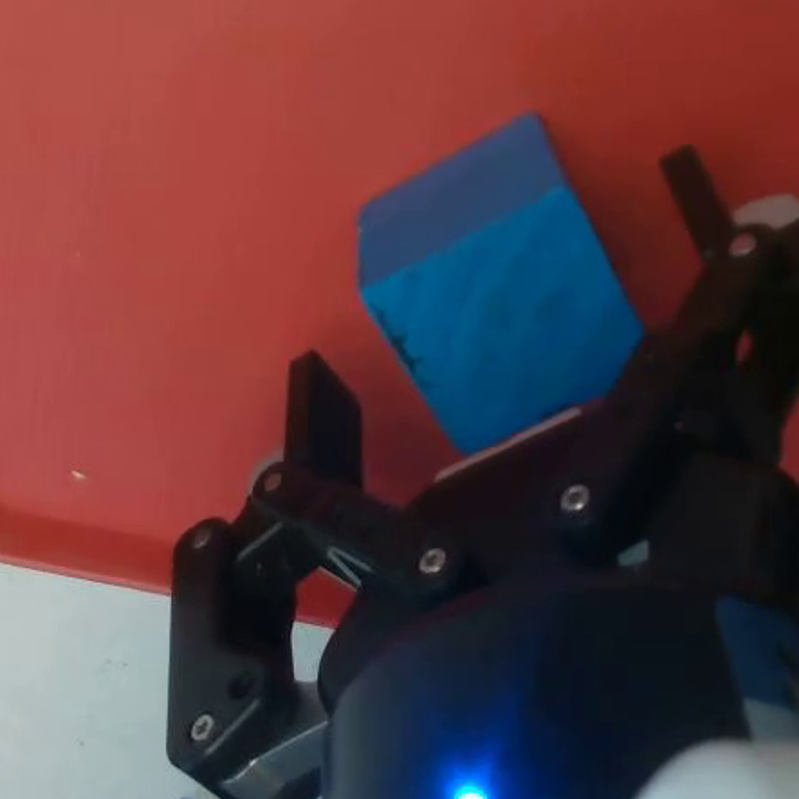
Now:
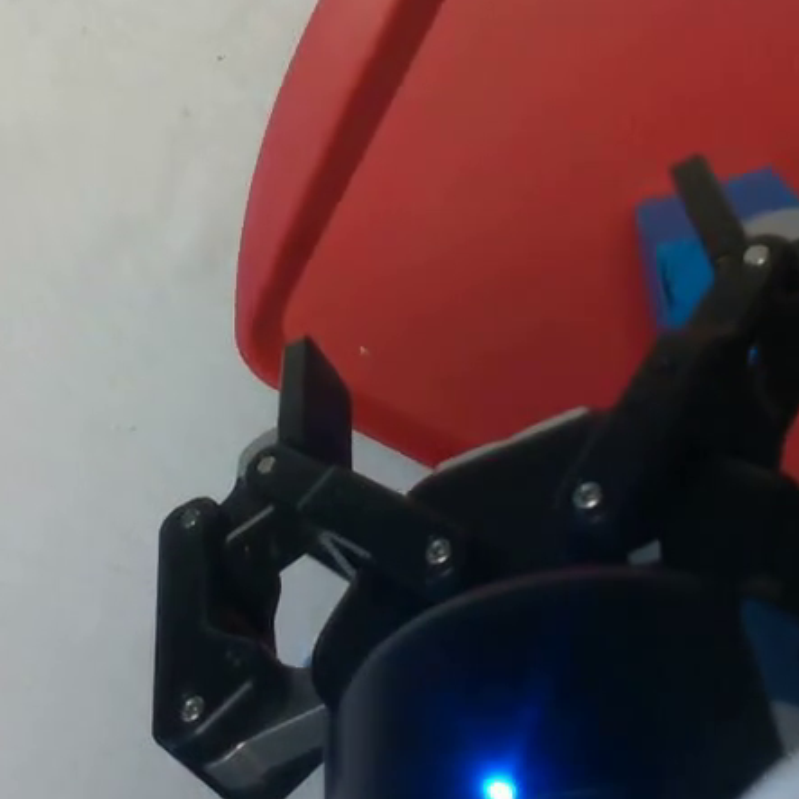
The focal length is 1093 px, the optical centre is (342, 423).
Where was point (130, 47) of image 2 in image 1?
out of view
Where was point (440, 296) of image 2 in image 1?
[155, 380]
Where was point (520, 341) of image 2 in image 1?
[284, 413]
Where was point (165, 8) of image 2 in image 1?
out of view
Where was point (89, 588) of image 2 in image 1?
out of view
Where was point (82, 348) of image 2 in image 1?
out of view
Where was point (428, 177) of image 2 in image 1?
[67, 231]
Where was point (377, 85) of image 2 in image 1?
out of view
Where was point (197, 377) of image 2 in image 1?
out of view
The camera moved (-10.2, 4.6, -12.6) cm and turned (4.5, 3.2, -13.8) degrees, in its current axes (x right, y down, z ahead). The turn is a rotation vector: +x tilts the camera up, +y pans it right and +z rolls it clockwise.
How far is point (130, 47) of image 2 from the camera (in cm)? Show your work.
In image 1: out of view, so can't triangulate
Depth ≈ 39.6 cm
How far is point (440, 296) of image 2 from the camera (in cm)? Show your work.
In image 1: (155, 380)
Lens distortion: small
Without the rotation = (155, 380) rotated by (-4.5, -3.2, 13.8) degrees = (98, 414)
Shift in x = 98 - 440 = -342 px
Pixels from centre = 98 - 342 = -244 px
Depth = (focal length × move right - pixels from centre × move ahead) / shift = (1093 × (-10.2) - (-244) × (-12.6)) / (-342) = (-11148.6 - 3074.4) / (-342) = -14223 / (-342) = 41.6 cm
